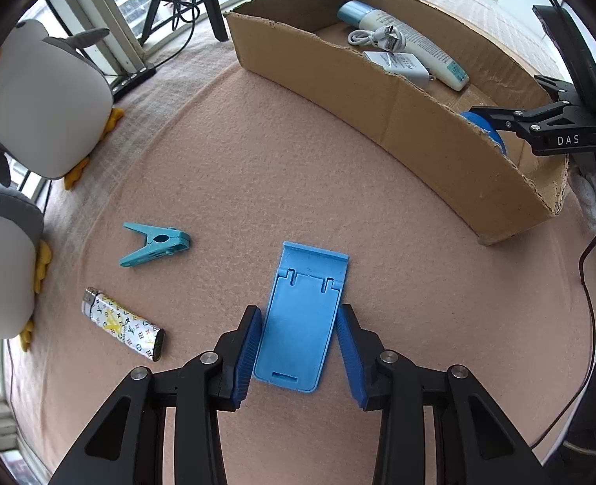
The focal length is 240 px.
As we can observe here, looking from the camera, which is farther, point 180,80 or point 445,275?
point 180,80

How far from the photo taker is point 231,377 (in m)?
0.068

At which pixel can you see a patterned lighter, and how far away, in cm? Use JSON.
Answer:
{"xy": [124, 324], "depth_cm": 11.1}

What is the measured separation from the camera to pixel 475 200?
102 millimetres

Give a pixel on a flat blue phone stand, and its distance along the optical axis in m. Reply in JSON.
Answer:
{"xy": [304, 315], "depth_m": 0.114}

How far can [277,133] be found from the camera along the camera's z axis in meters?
0.146

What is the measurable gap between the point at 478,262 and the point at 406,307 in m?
0.057

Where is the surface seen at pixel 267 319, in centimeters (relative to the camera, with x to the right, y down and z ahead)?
(-1.5, 3.8, 11.5)

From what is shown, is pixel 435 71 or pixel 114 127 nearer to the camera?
pixel 435 71

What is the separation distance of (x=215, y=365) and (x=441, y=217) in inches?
5.43

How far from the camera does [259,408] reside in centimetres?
10.6

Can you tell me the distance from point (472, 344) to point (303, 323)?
0.103 meters

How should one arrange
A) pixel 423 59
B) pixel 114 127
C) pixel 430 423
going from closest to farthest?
pixel 430 423 < pixel 423 59 < pixel 114 127

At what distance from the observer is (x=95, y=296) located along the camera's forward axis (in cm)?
11.7

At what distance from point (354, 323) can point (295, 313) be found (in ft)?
0.099

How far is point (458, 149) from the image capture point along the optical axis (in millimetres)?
87

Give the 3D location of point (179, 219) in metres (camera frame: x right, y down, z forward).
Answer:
(-0.073, -0.014, 0.135)

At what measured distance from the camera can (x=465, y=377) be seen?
0.058 meters

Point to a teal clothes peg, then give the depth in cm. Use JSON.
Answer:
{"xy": [155, 244], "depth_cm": 12.1}

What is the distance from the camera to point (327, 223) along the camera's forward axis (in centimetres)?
12.9
